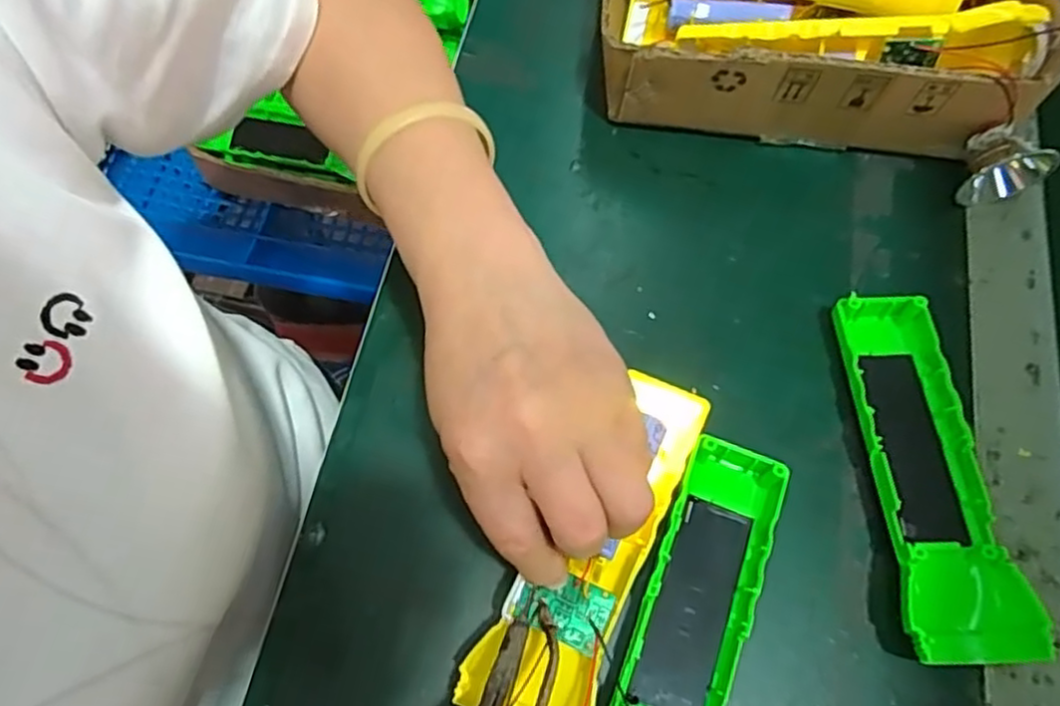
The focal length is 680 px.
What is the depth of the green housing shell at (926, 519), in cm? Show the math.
Edge pixels: (852, 293), (997, 666)
Real span ≈ 17.9 cm
Span in the image = sqrt((997 - 852)^2 + (666 - 293)^2) = 400 px
Distance from the camera = focal length * real span / span in the image = 680 * 17.9 / 400 = 30.4 cm
